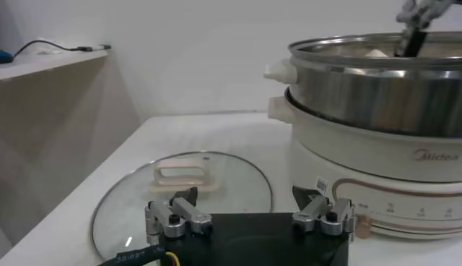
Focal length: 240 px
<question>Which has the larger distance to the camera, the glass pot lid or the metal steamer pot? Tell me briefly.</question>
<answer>Probably the glass pot lid.</answer>
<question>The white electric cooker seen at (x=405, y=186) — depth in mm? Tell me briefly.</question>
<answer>Maybe 254 millimeters.</answer>
